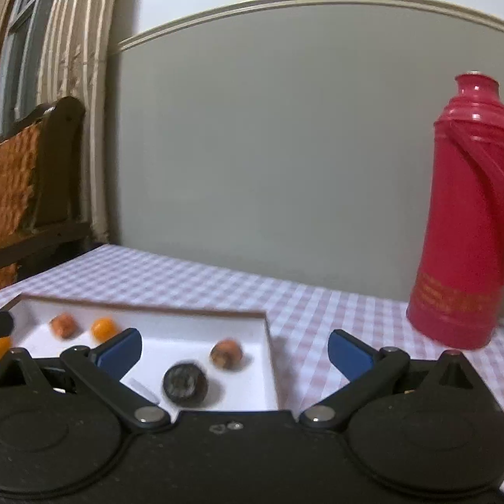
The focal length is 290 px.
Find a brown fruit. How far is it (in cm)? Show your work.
Location: (227, 354)
Endpoints: (209, 355), (243, 355)
Size in the image = 243 - 209 = 34 px
True size: about 3.3 cm
Depth = focal length * true size / size in the image = 290 * 3.3 / 34 = 28.1 cm
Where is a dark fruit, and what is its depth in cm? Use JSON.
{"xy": [185, 382], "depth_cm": 22.7}
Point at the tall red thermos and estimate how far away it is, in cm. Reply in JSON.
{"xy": [472, 217], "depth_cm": 25.2}
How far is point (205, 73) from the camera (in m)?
0.498
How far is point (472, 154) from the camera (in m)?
0.221
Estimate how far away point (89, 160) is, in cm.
63.6
